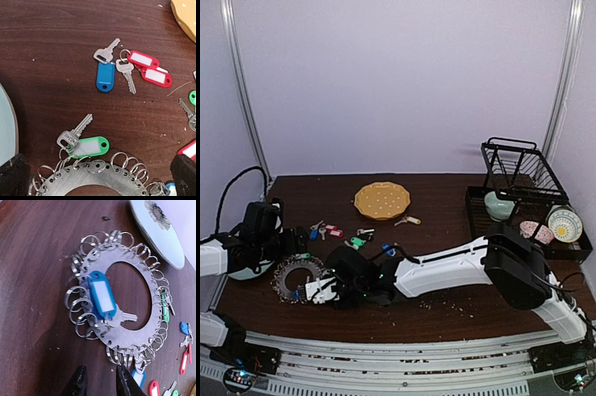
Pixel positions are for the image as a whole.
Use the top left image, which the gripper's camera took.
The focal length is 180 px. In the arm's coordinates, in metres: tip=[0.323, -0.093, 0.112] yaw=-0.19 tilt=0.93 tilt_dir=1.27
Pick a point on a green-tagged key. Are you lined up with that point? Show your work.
Green-tagged key: at (84, 146)
Where the gripper would land if lowered vertically: (89, 163)
Gap right in the image ≈ -0.006 m
Gap up in the image ≈ 0.019 m
Image right, in the arm's axes = (cos(yaw), sin(yaw)) = (cos(-0.19), sin(-0.19)) = (0.982, -0.189)
Image up, in the arm's axes = (-sin(yaw), cos(yaw)) = (0.189, 0.982)
Move = gap right × image right + gap up × image up = -0.006 × (0.982, -0.189) + 0.019 × (0.189, 0.982) = (-0.002, 0.020) m
Goal = tip + move = (0.323, -0.093) + (-0.002, 0.020) = (0.321, -0.073) m
Distance to move = √((-0.002)² + 0.020²) = 0.02010 m
Lined up (within 0.02 m)? 0.02010 ≥ 0.02, so no
